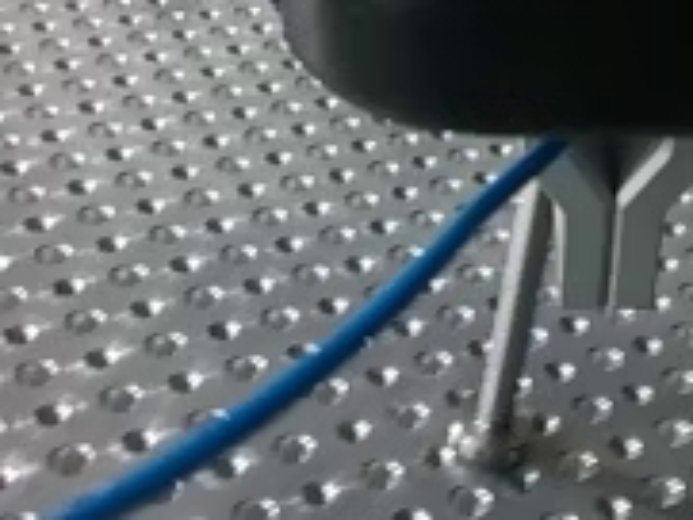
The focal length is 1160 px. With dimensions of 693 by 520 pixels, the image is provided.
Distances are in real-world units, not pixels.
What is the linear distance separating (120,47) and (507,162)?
137 millimetres

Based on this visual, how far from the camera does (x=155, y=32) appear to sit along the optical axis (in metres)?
0.416

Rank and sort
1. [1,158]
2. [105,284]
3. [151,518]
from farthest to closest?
[1,158] > [105,284] > [151,518]

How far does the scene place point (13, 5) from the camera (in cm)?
42.1

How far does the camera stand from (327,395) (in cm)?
27.7

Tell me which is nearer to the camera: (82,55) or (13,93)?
(13,93)

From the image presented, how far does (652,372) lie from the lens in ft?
0.941

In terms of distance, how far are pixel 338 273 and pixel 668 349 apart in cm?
8.9

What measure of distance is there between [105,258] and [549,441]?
0.123m

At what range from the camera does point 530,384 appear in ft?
0.919

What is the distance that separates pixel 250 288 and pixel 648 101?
0.227 meters

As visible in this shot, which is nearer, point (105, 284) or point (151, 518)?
point (151, 518)

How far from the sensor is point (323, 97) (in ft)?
1.280

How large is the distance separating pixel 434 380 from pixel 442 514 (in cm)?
4.2

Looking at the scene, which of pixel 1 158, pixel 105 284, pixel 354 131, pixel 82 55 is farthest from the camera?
pixel 82 55

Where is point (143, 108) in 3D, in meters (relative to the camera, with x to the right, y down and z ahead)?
(-0.062, -0.047, 0.372)

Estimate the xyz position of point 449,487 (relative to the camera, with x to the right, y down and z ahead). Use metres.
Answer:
(0.022, 0.049, 0.251)

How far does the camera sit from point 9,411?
0.859ft

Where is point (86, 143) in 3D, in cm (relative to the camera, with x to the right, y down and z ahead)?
(-7.4, -3.4, 35.2)

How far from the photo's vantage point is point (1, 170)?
34.1 cm

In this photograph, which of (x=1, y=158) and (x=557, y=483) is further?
(x=1, y=158)

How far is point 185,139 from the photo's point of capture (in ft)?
1.181

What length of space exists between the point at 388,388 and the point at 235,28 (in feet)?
0.640
